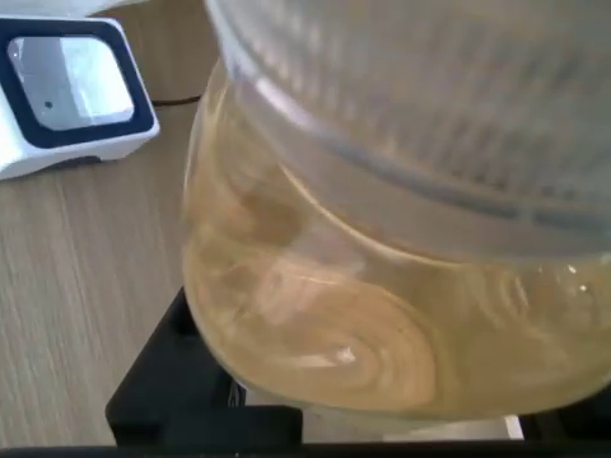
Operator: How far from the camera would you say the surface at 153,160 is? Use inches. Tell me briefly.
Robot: Maybe 16.5 in.
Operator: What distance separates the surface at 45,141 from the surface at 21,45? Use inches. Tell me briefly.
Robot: Just about 2.7 in.
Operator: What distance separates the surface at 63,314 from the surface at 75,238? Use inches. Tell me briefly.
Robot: 2.5 in
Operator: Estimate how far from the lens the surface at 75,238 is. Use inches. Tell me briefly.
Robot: Somewhere near 13.9 in.
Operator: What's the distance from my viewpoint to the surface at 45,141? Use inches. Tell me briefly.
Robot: It's about 11.5 in away.
